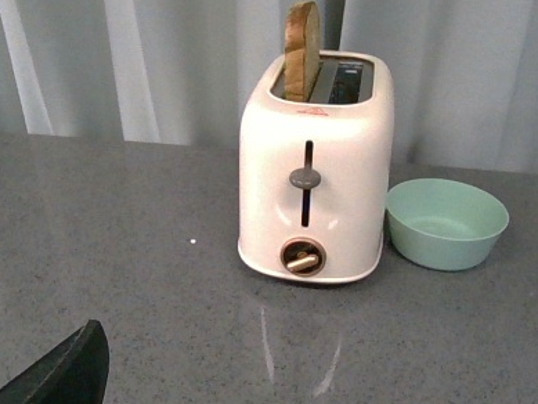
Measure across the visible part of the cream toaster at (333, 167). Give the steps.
Actual span ~ 12.2 cm
Endpoints: (240, 159), (387, 173)
Span in pixels = sqrt((387 - 240)**2 + (173 - 159)**2) = 148 px
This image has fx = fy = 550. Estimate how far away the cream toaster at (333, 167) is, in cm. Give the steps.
Distance from the camera = focal length * actual span / span in pixels = 550 * 12.2 / 148 = 45.3 cm
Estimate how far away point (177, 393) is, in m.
0.399
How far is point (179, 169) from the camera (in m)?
0.722
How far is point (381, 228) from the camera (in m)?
0.494
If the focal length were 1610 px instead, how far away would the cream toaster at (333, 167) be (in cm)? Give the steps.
Distance from the camera = focal length * actual span / span in pixels = 1610 * 12.2 / 148 = 132.7 cm
